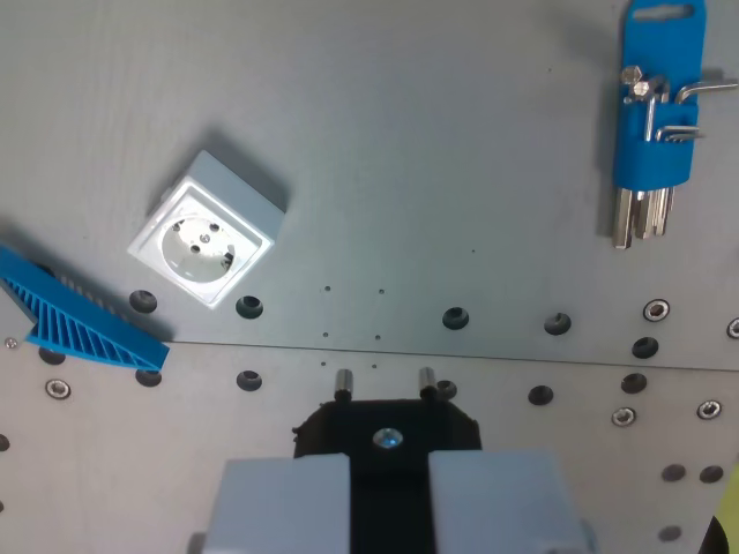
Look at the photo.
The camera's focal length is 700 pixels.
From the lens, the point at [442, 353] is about 19.2in away.
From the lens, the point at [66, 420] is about 20.1in away.
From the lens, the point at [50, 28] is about 15.4in away.
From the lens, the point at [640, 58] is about 15.6in away.
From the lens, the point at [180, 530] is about 22.0in away.
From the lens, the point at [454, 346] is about 19.1in away.
